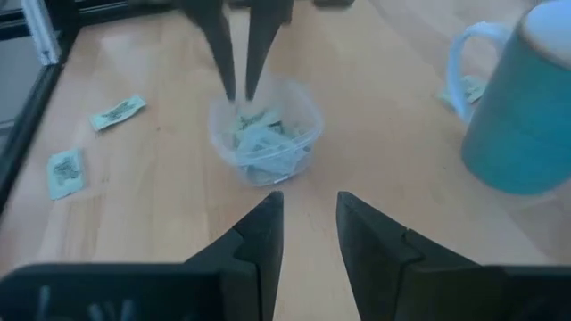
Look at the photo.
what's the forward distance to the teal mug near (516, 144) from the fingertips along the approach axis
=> 9.8 centimetres along the approach axis.
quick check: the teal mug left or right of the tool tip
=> The answer is right.
